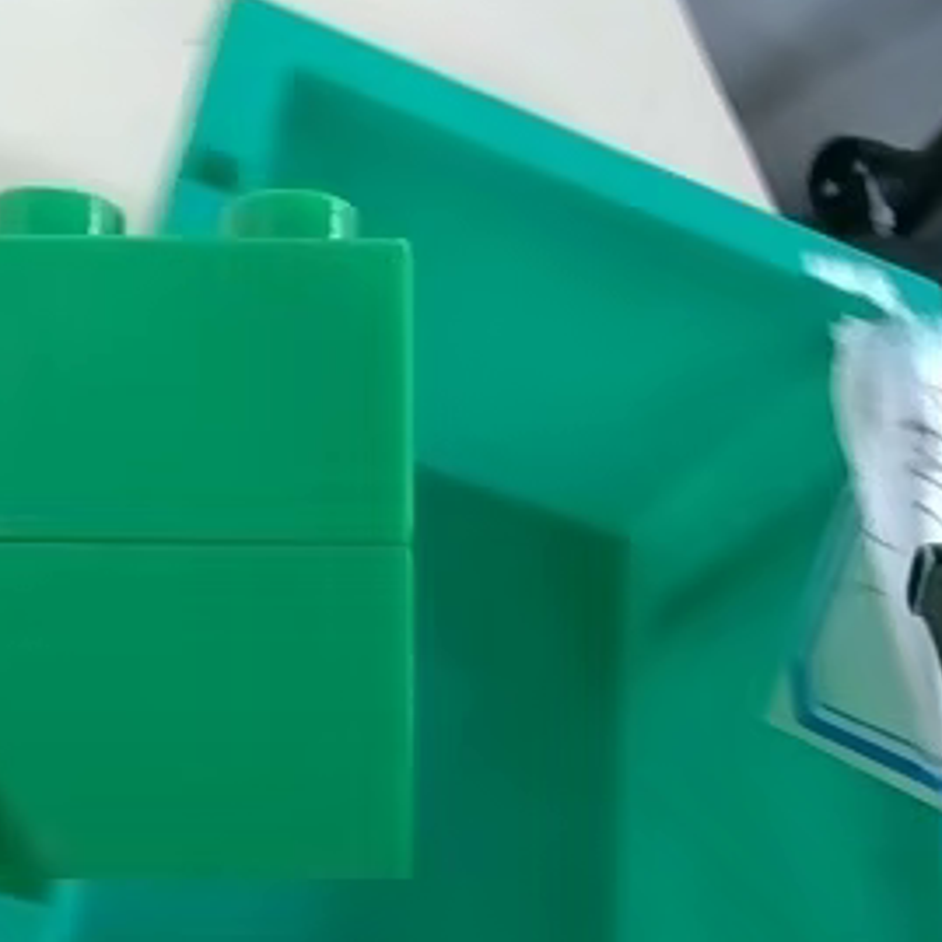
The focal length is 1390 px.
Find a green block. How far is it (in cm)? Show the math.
Location: (82, 712)
Opposite edges: (134, 544), (134, 873)
Size in pixels = 873 - 544 = 329 px
True size ~ 2.0 cm
Depth = focal length * true size / size in pixels = 1390 * 2.0 / 329 = 8.4 cm
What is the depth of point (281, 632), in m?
0.09
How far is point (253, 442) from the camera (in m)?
0.09
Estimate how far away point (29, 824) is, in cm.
8.4
